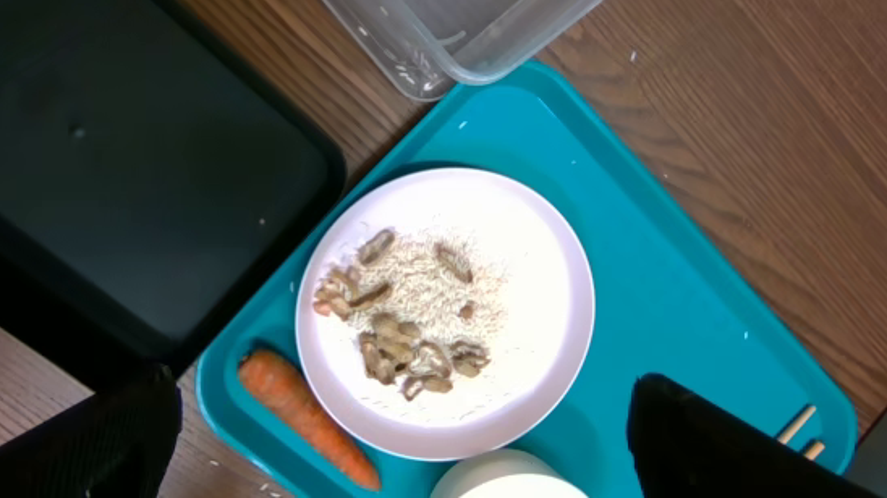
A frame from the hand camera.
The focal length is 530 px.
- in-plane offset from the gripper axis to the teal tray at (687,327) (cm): 19.8 to the right, 16.6 down
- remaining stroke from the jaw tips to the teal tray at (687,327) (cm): 22.4
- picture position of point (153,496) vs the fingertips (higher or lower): lower
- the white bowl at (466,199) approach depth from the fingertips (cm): 22.6
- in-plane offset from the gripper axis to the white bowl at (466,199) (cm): 3.8 to the right, 6.7 down
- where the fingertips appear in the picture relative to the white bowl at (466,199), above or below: below
